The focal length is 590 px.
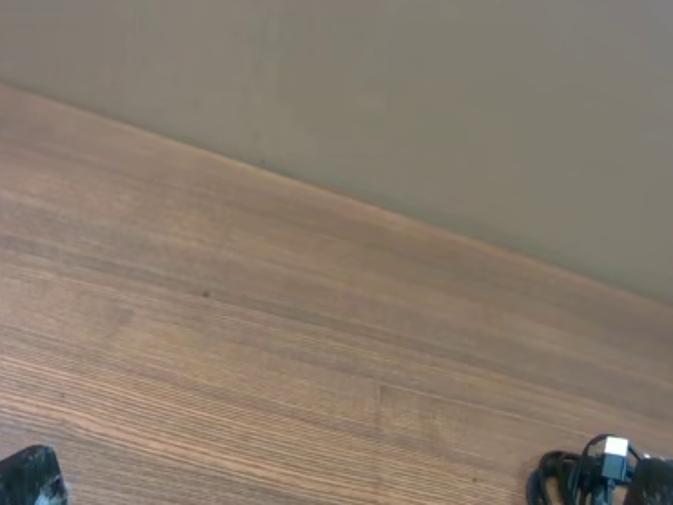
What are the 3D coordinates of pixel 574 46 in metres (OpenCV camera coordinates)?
(0.226, -0.195, 0.557)

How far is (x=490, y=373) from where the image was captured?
1.429ft

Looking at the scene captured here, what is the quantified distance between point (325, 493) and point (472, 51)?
0.434 meters

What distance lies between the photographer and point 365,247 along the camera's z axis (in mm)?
542

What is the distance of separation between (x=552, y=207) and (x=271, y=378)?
41.3cm

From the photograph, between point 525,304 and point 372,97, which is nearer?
point 525,304

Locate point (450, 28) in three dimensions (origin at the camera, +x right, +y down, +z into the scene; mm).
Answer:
(107, -209, 555)

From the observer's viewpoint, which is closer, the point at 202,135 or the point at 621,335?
the point at 621,335

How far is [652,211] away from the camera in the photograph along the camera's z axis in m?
0.634

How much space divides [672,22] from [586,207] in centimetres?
19.4

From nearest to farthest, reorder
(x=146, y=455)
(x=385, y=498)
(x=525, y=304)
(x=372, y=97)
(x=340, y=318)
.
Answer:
1. (x=146, y=455)
2. (x=385, y=498)
3. (x=340, y=318)
4. (x=525, y=304)
5. (x=372, y=97)

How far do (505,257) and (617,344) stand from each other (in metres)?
0.146

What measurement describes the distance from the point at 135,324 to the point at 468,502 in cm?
22.2

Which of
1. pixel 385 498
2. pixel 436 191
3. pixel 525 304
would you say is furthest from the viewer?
pixel 436 191

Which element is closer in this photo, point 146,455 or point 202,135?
point 146,455

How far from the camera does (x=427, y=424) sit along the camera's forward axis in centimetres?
36.6

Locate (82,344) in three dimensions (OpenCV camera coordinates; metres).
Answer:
(-0.142, 0.052, 0.331)

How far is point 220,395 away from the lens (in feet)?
1.089

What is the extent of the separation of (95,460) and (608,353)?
0.438 m

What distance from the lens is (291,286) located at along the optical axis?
45.0cm

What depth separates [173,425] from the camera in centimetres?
30.3

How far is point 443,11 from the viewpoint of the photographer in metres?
0.548

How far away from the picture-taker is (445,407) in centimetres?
38.5
